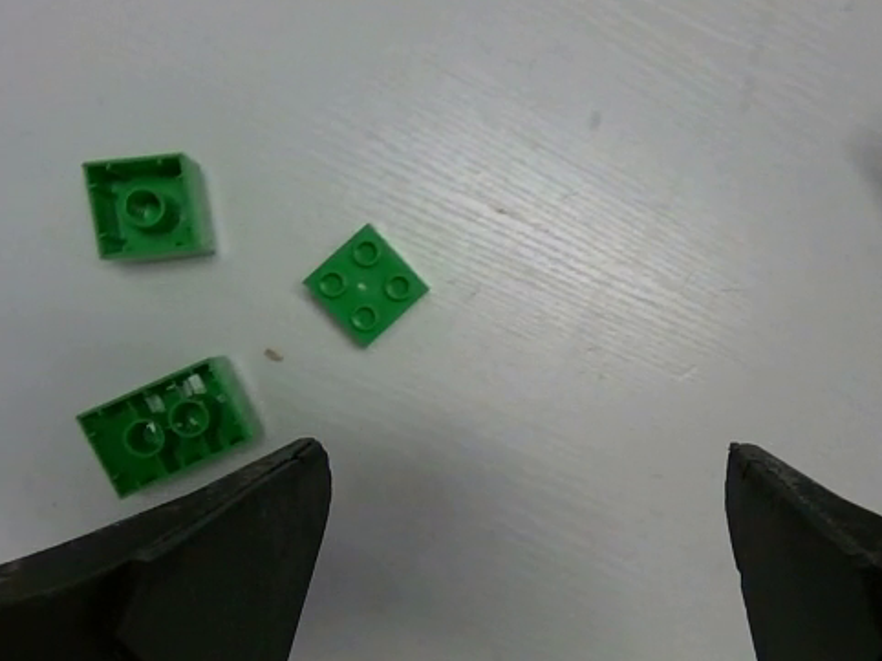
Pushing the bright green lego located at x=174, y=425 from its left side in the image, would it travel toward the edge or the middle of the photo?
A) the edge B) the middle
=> B) the middle
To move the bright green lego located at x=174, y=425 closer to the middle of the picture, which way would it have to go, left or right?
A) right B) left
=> A) right
